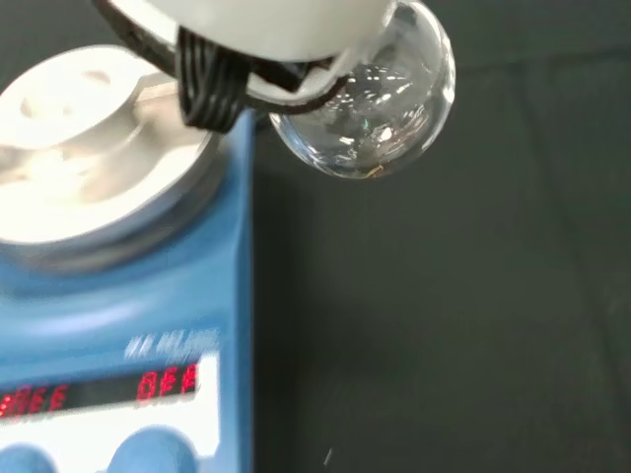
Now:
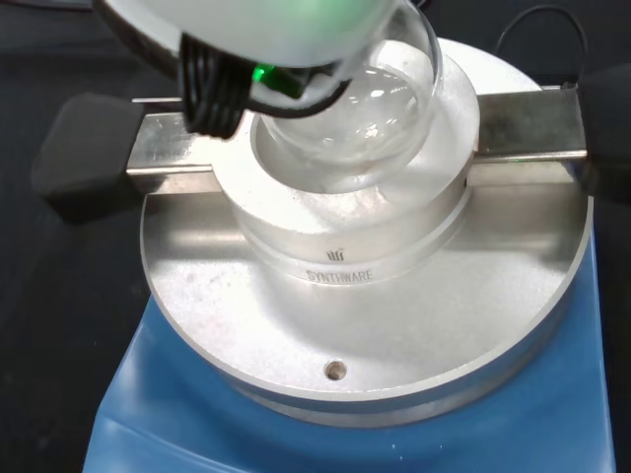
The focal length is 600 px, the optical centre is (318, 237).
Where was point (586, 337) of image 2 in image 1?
[231, 202]
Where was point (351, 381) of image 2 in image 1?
[76, 224]
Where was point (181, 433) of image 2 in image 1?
out of view
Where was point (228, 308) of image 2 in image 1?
[6, 209]
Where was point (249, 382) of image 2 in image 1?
[18, 238]
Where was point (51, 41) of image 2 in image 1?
out of view
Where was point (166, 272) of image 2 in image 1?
out of view
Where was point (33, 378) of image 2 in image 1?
out of view
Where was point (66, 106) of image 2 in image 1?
out of view
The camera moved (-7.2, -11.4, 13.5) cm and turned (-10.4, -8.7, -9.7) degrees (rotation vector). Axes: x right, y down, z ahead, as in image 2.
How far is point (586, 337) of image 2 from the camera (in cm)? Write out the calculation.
In image 1: (231, 202)
Lens distortion: small
Without the rotation = (231, 202) rotated by (10.4, 8.7, 9.7) degrees = (338, 85)
Parallax in y = 85 − 337 = -252 px
Pixels from centre = 85 − 237 = -152 px
Depth = (focal length × move down − pixels from centre × move ahead) ÷ parallax = (600 × (-11.4) − (-152) × 13.5) ÷ (-252) = (-6840 − (-2052)) ÷ (-252) = -4788 ÷ (-252) = 19.0 cm
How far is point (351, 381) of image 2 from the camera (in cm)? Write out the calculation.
In image 1: (76, 224)
Lens distortion: small
Without the rotation = (76, 224) rotated by (10.4, 8.7, 9.7) degrees = (186, 84)
Parallax in y = 84 − 381 = -297 px
Pixels from centre = 84 − 237 = -153 px
Depth = (focal length × move down − pixels from centre × move ahead) ÷ parallax = (600 × (-11.4) − (-153) × 13.5) ÷ (-297) = (-6840 − (-2065.5)) ÷ (-297) = -4774.5 ÷ (-297) = 16.1 cm
